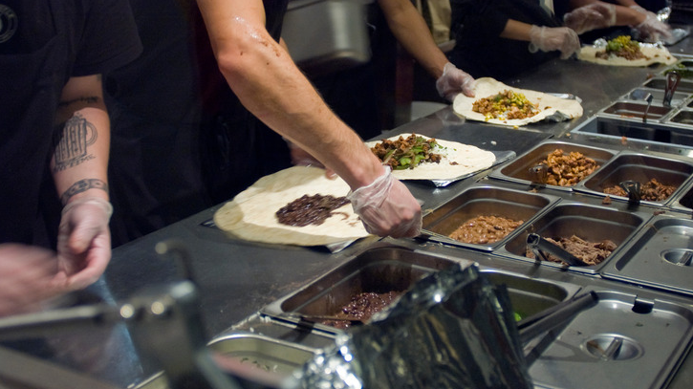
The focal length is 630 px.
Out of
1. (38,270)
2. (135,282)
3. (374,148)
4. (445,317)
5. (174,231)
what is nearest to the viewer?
(445,317)

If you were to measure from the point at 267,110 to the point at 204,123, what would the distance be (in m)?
0.94

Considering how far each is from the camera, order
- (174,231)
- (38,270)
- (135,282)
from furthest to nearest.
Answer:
(174,231)
(135,282)
(38,270)

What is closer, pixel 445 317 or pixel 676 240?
pixel 445 317

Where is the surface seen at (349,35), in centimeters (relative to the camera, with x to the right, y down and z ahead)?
(1, -65, 257)

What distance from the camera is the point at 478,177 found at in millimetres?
2237

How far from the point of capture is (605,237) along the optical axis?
1936mm

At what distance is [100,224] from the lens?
68.3 inches

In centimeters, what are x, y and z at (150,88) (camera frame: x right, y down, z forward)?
(-74, -40, 239)

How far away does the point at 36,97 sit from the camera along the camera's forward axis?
192 centimetres

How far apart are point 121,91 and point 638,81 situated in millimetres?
2779

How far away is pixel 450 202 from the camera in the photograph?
2.04m

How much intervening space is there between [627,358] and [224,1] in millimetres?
1264

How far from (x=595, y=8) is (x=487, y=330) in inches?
170

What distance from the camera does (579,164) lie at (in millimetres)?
2292

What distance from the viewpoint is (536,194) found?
2052mm

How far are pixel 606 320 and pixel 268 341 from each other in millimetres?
727

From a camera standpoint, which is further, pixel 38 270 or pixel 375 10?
pixel 375 10

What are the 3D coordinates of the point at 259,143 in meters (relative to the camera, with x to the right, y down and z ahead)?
(-0.38, -0.22, 2.75)

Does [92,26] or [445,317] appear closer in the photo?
[445,317]

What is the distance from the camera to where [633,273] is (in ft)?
5.02

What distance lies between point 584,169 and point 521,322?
1.22m

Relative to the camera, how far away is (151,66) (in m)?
2.37
